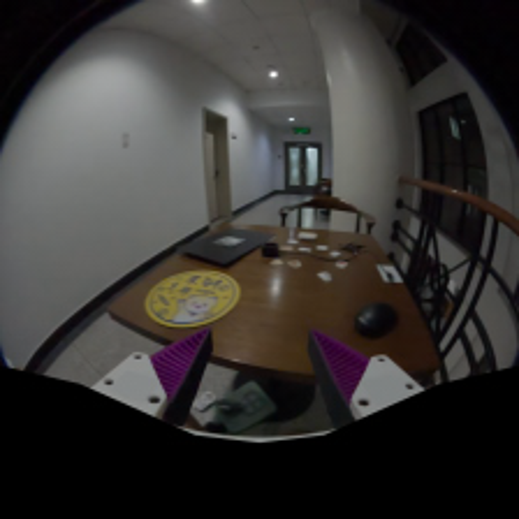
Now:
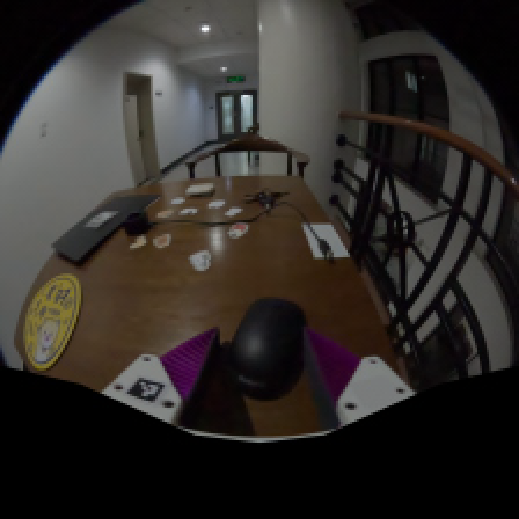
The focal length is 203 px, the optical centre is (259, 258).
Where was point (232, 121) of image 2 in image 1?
[299, 173]
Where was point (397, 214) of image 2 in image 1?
[437, 265]
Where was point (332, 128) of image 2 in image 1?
[392, 192]
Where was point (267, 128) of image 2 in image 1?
[339, 188]
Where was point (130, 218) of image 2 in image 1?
[268, 246]
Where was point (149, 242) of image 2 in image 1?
[284, 262]
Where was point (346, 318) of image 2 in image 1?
[402, 307]
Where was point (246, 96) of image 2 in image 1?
[312, 149]
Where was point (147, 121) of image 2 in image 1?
[223, 162]
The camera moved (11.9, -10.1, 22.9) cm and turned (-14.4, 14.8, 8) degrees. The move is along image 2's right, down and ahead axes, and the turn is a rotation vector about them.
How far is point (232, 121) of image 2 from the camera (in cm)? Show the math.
Match in image 1: (299, 173)
Lens distortion: too large to triangulate
Depth by eye ≈ 547.1 cm
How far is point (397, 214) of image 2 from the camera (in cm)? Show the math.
Match in image 1: (437, 265)
Lens distortion: too large to triangulate
Depth by eye ≈ 70.3 cm
